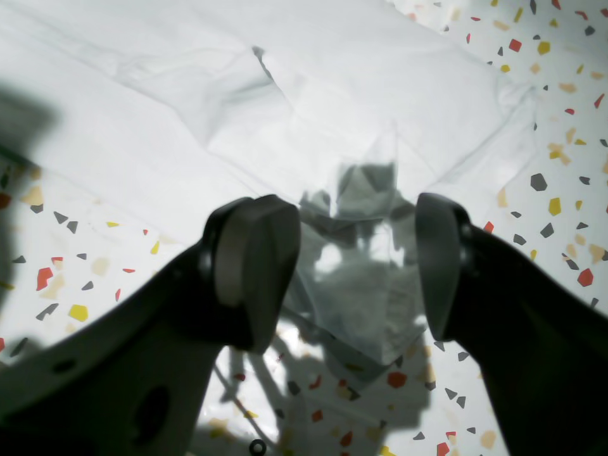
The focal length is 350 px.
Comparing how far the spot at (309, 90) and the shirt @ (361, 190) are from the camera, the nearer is the shirt @ (361, 190).
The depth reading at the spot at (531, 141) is twenty-seven centimetres.
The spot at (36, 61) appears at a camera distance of twenty-six centimetres.
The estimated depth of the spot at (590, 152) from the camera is twenty-six centimetres.
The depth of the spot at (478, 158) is twenty-six centimetres.
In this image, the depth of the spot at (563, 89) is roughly twenty-seven centimetres.
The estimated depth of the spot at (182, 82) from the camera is twenty-six centimetres.
